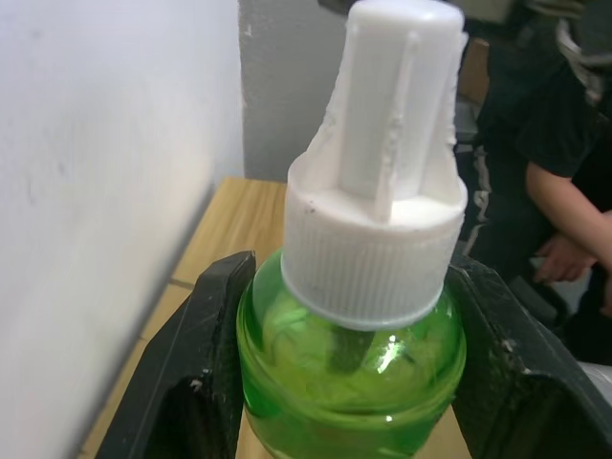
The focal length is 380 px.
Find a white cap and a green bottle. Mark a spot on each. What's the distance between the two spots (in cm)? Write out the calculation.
White cap: at (377, 195), depth ~ 5.4 cm
Green bottle: at (351, 339), depth ~ 6.1 cm
Difference across the image ~ 2.3 cm
Depth difference = 6.1 - 5.4 = 0.7 cm
Total distance = sqrt(difference across the image**2 + depth difference**2) = sqrt(2.3**2 + 0.7**2) = 2.4 cm
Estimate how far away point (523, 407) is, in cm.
5.9
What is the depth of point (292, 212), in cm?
5.9
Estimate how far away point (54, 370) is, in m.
0.257
